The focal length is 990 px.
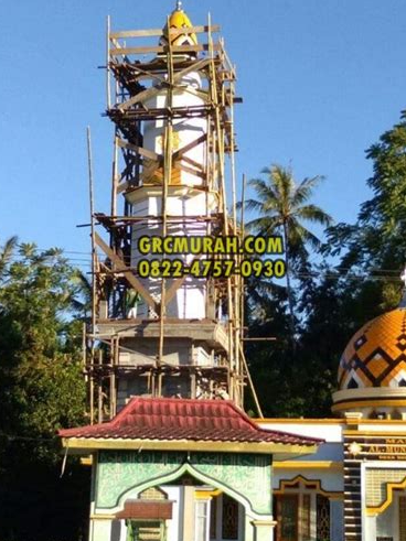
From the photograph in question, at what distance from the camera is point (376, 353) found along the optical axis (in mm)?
26511

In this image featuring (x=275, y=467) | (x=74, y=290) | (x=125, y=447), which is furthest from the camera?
(x=74, y=290)

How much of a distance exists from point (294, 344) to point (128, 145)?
1647 cm

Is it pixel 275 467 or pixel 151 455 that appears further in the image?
pixel 275 467

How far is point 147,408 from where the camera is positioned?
48.2 ft

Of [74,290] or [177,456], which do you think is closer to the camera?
[177,456]

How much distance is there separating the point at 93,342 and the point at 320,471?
722cm

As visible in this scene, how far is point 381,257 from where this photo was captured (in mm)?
39411

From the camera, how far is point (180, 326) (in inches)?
1035

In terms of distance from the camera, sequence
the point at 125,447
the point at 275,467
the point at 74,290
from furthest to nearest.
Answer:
the point at 74,290 → the point at 275,467 → the point at 125,447

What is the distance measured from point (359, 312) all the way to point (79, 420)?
13223 mm

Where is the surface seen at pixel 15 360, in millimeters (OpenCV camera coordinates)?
(-6058, 2930, 32213)

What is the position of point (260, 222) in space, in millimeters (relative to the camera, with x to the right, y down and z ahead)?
(2632, -2206, 45019)

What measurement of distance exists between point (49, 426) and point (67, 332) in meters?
6.97

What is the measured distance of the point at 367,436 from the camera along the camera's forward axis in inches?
919

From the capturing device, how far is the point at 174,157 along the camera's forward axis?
28.7m

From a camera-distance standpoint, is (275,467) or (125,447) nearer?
(125,447)

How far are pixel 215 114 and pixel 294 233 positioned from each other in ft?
58.4

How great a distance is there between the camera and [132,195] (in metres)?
28.8

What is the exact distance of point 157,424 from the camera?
1430 cm

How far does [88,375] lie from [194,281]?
389 cm

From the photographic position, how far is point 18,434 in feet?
104

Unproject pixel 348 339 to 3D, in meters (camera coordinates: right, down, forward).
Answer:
(6.19, 2.96, 42.28)
